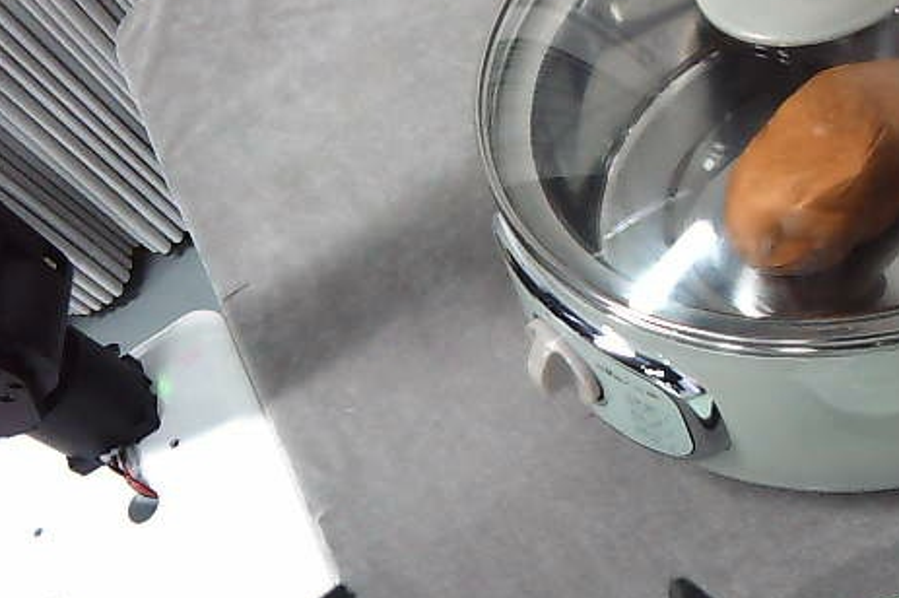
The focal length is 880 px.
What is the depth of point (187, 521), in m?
0.465
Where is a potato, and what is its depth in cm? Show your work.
Position in the image: (847, 152)
Opposite edges: (778, 109), (892, 223)
Apparent size = sqrt((892 - 778)^2 + (223 - 109)^2) = 161 px
Physical size ≈ 6.0 cm
Depth = focal length * physical size / apparent size = 880 * 6.0 / 161 = 32.8 cm
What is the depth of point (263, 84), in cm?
59.6
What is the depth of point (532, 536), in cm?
39.7
